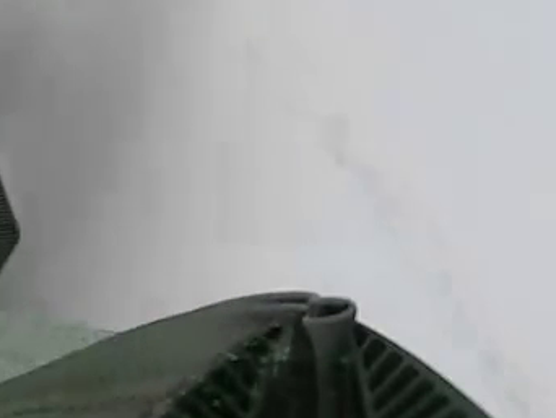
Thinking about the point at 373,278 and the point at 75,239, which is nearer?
the point at 373,278

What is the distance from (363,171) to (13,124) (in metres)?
0.645

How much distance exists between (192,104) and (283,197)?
0.180m

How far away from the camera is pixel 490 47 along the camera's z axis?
1.716ft

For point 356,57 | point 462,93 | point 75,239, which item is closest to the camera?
point 462,93

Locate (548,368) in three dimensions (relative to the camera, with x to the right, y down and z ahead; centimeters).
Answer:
(17.6, 10.3, 46.3)

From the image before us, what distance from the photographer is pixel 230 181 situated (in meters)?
0.739

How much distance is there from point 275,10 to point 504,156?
29.5 cm

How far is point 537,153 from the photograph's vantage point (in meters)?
0.486

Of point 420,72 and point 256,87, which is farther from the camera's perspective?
point 256,87

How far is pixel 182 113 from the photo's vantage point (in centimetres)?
80.7

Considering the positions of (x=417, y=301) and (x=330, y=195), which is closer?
(x=417, y=301)

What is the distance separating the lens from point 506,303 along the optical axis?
1.615ft

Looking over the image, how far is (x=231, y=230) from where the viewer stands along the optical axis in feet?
2.402

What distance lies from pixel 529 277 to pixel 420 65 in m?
0.189

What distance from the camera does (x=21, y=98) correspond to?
1.064 metres

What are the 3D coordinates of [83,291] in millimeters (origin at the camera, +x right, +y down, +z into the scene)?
(-236, 102, 917)

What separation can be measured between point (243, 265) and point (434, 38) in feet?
0.930

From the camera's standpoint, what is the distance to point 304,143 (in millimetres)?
660

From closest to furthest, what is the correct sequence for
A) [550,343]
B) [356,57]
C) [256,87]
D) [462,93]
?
[550,343]
[462,93]
[356,57]
[256,87]

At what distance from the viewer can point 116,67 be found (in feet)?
2.971

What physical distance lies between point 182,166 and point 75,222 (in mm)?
215

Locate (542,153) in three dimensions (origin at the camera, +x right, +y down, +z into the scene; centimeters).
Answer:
(17.6, -3.7, 48.3)
